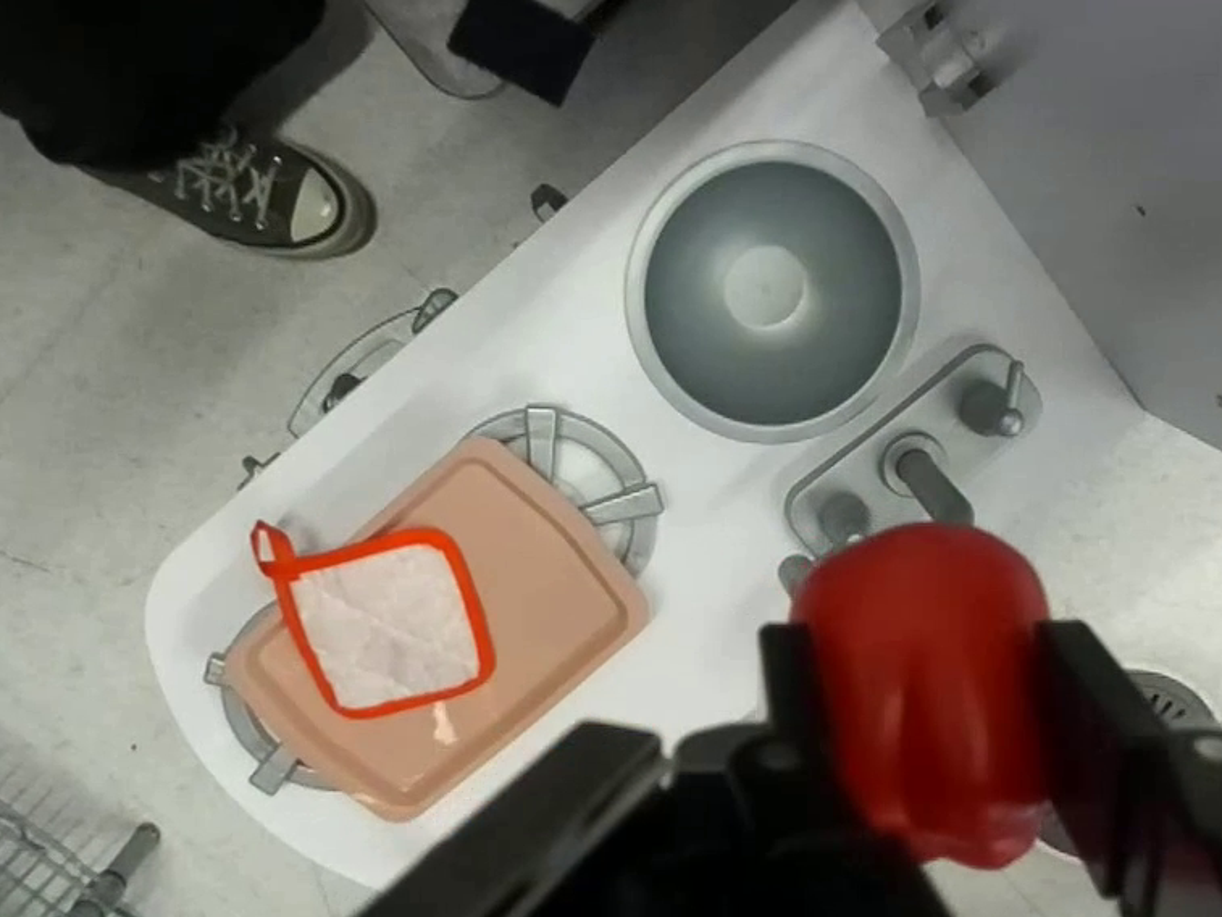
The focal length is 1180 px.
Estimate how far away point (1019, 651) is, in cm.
15.9
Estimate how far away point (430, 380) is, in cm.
66.7
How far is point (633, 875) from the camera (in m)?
0.114
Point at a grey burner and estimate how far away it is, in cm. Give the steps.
Position in the image: (575, 454)
Edge pixels: (512, 411), (655, 532)
Apparent size = sqrt((655 - 512)^2 + (532 - 411)^2) = 187 px
True size ≈ 10.7 cm
Distance from the camera = focal length * true size / apparent size = 1180 * 10.7 / 187 = 67.5 cm
